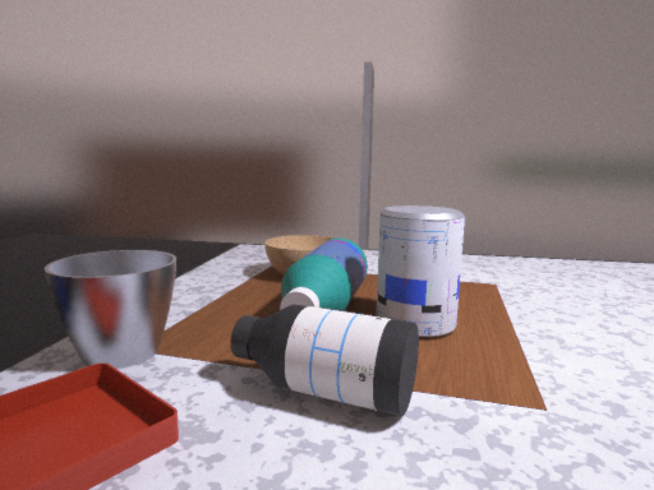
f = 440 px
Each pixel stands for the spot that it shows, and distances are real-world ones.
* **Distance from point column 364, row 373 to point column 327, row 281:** 0.14 m
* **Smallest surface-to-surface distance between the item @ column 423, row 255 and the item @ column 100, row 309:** 0.17 m
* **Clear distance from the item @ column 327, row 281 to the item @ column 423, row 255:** 0.02 m
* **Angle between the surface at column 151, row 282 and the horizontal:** 84°
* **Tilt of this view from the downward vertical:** 79°
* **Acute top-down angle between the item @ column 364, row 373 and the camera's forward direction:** 68°
